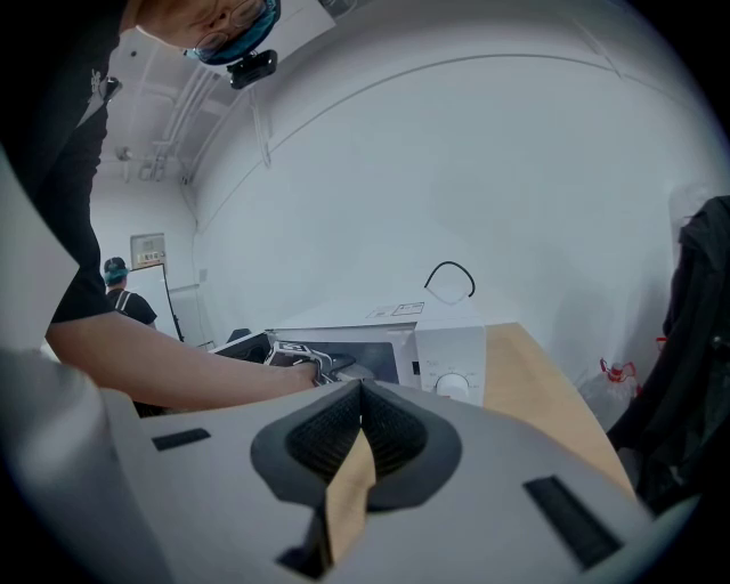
### Out of pixel 379,259 and pixel 258,295, which one is the farther away? Reply in plain English.
In this photo, of pixel 379,259 and pixel 258,295, the more distant one is pixel 258,295.

### How far is it from pixel 315,172 over to pixel 463,232? Reply in plain English.
The 3D distance between pixel 315,172 and pixel 463,232 comes to 81 cm.

### which of pixel 463,232 and pixel 454,315 does the camera see from farther away
Reply in plain English.
Of pixel 463,232 and pixel 454,315, the more remote from the camera is pixel 463,232.

### Determine whether pixel 434,330 or pixel 260,203 is closer to the camera. Reply in plain English.
Weighing pixel 434,330 against pixel 260,203 for camera distance, the nearer is pixel 434,330.

### Give me the range from the camera to pixel 315,172. Reply in plain English.
The depth of pixel 315,172 is 81 cm.

